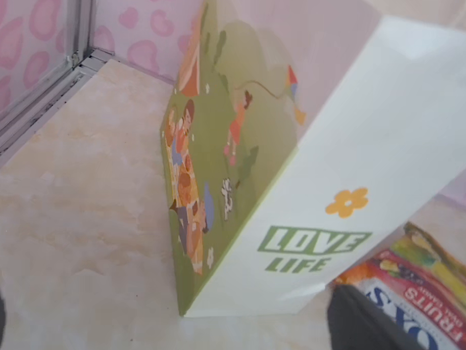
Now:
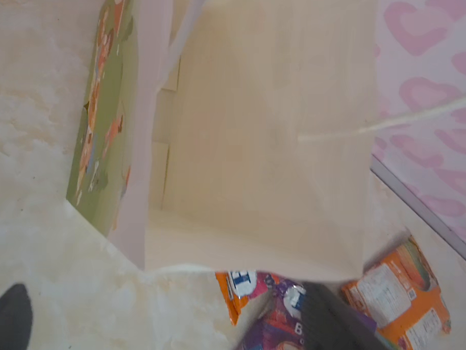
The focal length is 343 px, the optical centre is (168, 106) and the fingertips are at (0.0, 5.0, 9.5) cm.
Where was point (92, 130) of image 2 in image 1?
[198, 215]
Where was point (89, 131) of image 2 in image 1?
[191, 221]
